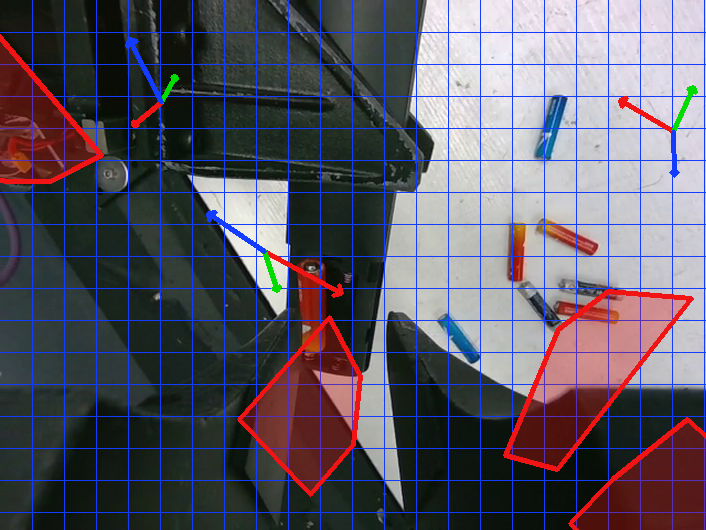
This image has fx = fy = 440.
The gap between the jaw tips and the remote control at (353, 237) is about 0.03 m.
